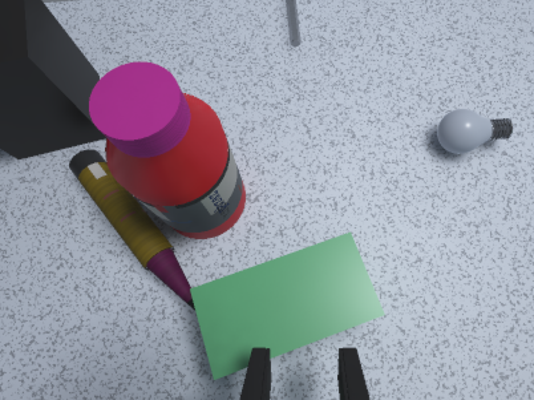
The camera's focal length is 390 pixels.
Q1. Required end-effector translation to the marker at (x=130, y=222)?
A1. 3.5 inches to the left, then 0.8 inches up, then 2.8 inches forward

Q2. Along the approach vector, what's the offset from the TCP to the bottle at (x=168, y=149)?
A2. 1.0 inches

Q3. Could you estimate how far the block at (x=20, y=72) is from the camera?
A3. 6.8 inches

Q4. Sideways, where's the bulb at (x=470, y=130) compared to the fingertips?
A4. 3.5 inches to the right

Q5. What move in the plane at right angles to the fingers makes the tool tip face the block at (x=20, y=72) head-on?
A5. 5.0 inches to the left, then 3.7 inches up

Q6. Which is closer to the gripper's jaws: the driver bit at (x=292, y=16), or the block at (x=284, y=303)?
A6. the block

